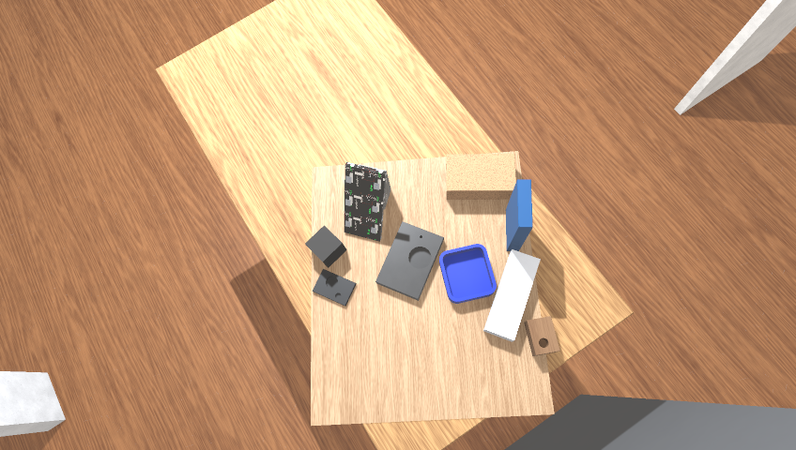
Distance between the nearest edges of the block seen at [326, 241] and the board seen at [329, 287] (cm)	0.6
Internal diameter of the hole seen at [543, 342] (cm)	1.7
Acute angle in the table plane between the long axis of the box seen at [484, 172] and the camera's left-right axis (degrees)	1
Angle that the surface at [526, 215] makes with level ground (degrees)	0
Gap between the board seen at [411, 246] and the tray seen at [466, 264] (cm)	0.7
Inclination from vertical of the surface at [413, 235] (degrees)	90
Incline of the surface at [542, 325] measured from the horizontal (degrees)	0
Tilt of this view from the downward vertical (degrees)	18
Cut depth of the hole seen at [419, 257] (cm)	1.0
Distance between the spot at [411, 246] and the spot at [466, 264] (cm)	11.4
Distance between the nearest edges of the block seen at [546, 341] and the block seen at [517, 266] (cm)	1.0
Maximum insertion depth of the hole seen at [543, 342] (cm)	1.8
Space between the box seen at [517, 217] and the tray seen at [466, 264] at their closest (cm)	4.1
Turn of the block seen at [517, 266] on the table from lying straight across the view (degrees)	68
